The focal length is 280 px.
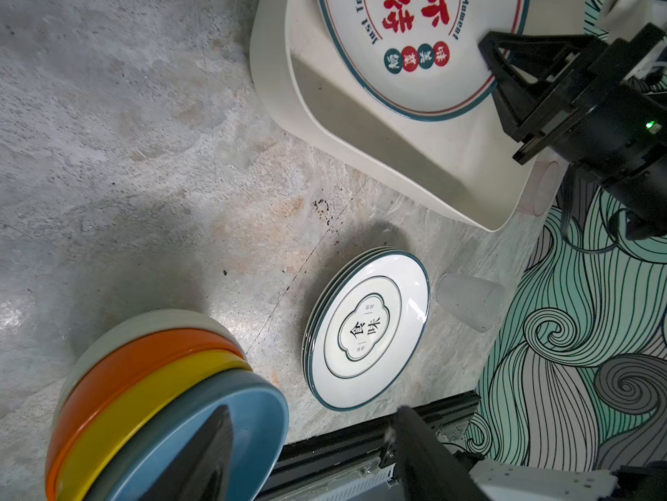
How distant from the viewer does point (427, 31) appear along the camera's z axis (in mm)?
252

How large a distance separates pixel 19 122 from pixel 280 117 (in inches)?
5.95

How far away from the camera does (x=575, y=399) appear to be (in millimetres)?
667

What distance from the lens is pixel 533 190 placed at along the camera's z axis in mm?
411

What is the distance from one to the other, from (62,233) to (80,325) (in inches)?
2.49

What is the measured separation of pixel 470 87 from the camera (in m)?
0.267

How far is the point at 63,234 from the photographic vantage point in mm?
167

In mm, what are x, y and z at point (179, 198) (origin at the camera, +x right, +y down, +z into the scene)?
(-117, -36, 204)

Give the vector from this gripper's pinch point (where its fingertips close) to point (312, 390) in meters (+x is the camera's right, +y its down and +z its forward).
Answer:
(-0.016, 0.092, 0.215)

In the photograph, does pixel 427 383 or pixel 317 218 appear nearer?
pixel 317 218

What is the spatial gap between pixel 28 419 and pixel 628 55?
0.475 meters

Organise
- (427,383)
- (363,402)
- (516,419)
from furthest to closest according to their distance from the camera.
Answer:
(516,419), (427,383), (363,402)

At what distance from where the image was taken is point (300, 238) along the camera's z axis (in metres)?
0.283

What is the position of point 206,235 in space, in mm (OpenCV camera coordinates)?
(-105, -11, 224)

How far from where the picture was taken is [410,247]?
0.407 m

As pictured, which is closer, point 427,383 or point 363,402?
point 363,402

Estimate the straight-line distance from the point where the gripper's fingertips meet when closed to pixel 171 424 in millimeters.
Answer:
74

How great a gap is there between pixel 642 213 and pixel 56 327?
0.444m

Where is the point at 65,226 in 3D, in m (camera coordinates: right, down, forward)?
(-0.172, -0.014, 0.167)

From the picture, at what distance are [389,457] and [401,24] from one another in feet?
1.990

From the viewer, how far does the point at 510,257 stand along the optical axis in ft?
2.081

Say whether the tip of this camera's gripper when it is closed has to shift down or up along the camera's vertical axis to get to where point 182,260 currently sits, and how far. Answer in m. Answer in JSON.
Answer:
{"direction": "up", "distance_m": 0.046}

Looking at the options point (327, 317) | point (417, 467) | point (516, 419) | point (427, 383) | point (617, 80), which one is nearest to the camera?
point (417, 467)

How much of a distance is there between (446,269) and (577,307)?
442mm

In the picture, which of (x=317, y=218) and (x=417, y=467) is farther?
(x=317, y=218)

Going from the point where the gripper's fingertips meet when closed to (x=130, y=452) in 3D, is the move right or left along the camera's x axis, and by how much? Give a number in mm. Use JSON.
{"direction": "left", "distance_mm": 79}

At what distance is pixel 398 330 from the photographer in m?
0.409
